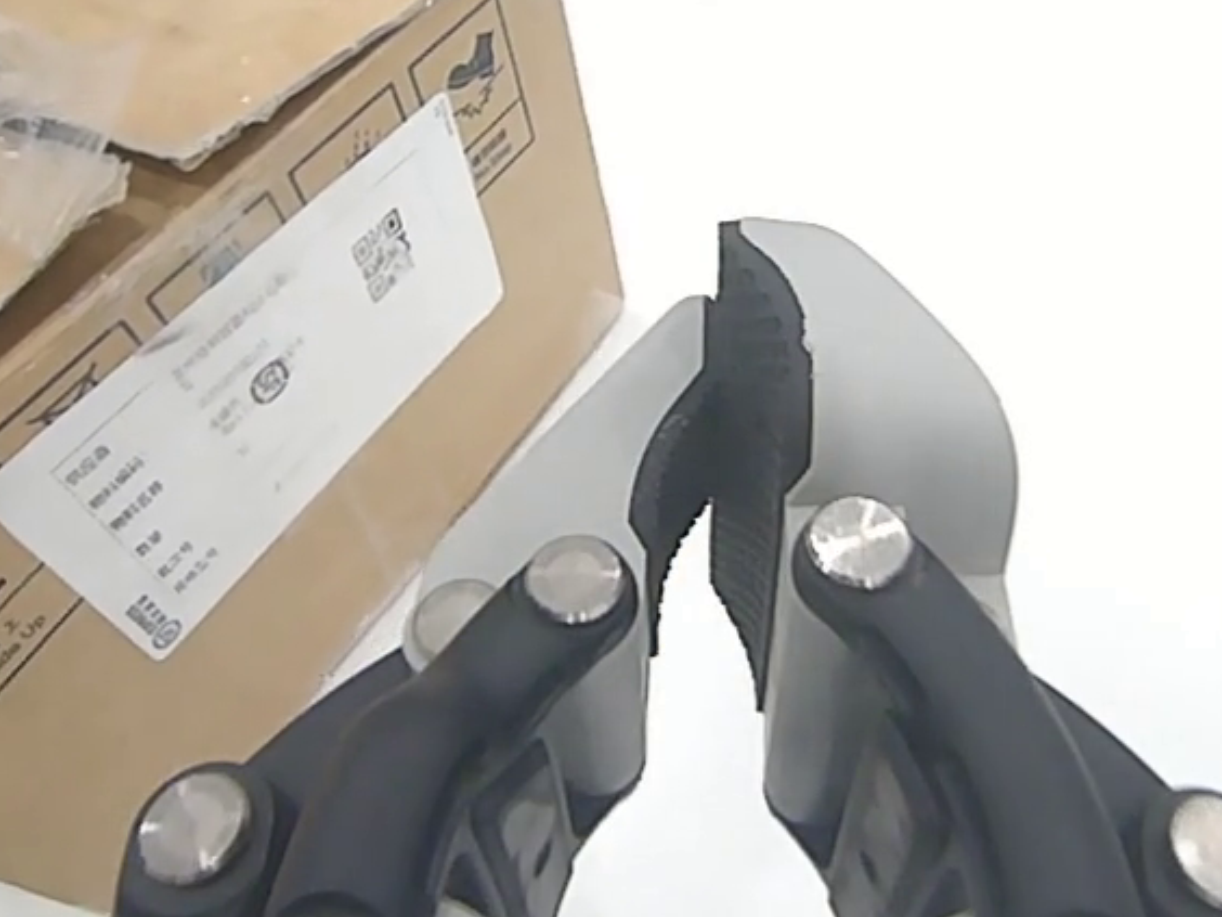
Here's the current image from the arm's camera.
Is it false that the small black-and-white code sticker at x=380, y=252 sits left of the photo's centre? No
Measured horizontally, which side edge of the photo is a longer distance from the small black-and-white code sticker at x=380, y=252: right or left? Right
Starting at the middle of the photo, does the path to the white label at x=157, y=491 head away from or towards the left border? Towards
